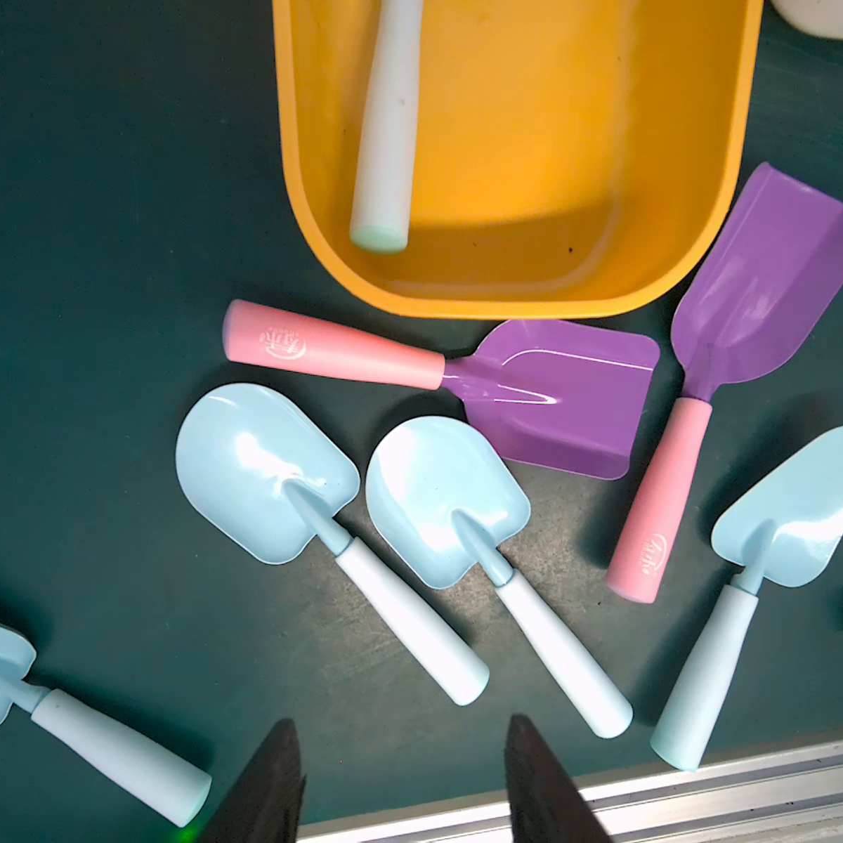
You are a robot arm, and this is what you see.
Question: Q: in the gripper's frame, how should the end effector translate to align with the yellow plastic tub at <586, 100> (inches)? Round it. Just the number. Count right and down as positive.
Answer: 3, -5

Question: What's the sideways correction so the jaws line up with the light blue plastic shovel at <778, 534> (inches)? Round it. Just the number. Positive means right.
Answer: 8

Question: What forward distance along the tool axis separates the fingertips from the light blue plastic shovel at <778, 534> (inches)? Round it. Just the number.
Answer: 6

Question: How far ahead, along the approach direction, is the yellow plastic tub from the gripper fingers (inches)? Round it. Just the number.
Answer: 8

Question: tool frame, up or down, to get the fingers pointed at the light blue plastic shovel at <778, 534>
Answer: down

